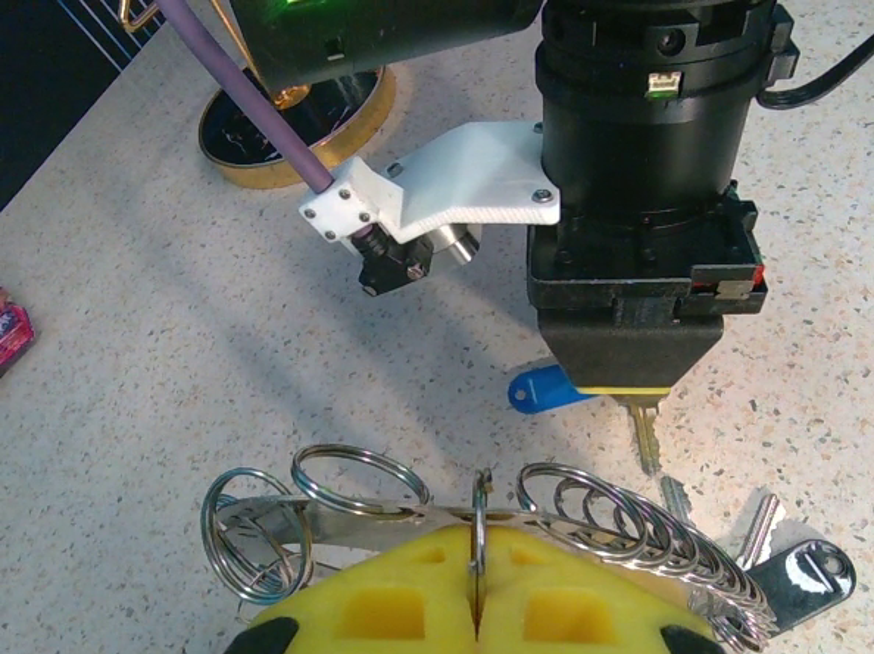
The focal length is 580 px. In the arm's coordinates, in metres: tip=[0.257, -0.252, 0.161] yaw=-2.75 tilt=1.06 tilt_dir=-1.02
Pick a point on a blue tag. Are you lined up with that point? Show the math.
Blue tag: at (543, 388)
Where the gripper would land if lowered vertically: (582, 648)
Error right in the image ~ -0.007 m
Error up in the image ~ 0.104 m
Image right, in the arm's axes = (cos(yaw), sin(yaw)) = (cos(-2.75), sin(-2.75)) = (-0.924, -0.382)
Image up, in the arm's axes = (-sin(yaw), cos(yaw)) = (0.382, -0.924)
Move = error right * image right + error up * image up = -0.007 * (-0.924, -0.382) + 0.104 * (0.382, -0.924) = (0.046, -0.093) m
Target = tip + move = (0.257, -0.252) + (0.046, -0.093) = (0.303, -0.345) m
Distance to move = sqrt(0.046**2 + (-0.093)**2) = 0.104 m
Lined up (within 0.02 m)? 0.104 >= 0.02, so no
